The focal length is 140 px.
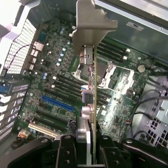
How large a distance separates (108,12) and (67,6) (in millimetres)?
95

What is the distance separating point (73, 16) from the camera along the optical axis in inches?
12.32

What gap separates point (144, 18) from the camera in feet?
0.70

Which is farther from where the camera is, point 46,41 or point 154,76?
point 154,76

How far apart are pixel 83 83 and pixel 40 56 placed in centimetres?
13.2

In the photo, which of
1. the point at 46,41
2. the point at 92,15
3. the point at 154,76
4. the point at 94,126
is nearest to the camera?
the point at 92,15

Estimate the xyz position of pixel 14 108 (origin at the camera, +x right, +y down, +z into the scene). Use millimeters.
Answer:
(-166, 60, 320)

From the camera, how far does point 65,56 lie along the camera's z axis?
0.36 metres

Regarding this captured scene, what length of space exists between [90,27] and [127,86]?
256 millimetres

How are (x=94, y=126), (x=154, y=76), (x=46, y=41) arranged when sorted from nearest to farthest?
1. (x=94, y=126)
2. (x=46, y=41)
3. (x=154, y=76)

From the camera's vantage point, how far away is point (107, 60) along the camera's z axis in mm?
362

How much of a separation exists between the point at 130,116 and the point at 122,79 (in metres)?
0.10

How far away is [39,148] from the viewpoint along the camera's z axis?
0.09m

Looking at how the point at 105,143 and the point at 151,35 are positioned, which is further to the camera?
the point at 151,35

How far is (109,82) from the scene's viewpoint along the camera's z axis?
1.183ft

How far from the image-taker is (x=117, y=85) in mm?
367

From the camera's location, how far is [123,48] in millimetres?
359

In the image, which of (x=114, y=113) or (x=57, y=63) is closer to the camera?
(x=57, y=63)

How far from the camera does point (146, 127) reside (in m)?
0.39

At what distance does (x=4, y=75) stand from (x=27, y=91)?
0.447ft

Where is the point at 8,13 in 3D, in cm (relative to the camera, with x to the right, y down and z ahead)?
(-20.6, -19.1, 36.3)

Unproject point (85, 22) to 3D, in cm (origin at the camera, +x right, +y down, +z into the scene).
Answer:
(0.1, -3.9, 8.6)

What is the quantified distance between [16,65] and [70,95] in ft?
0.49
